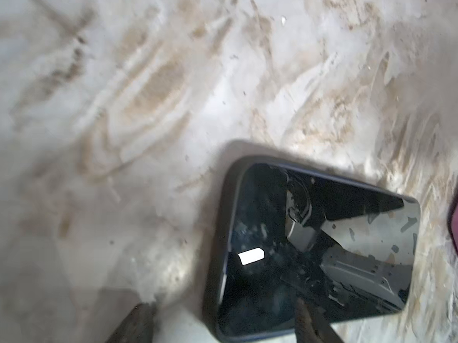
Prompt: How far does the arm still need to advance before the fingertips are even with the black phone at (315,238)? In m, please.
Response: ~0.038 metres

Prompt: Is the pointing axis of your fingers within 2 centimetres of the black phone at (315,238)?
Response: no

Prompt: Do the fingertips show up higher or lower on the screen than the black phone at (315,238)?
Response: lower

